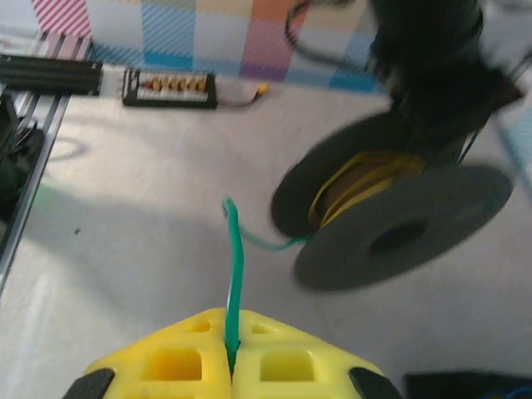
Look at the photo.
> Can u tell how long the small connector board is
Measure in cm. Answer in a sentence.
Along its longest axis, the small connector board measures 14.0 cm.
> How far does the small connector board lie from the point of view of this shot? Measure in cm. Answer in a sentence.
The image puts the small connector board at a depth of 56.3 cm.
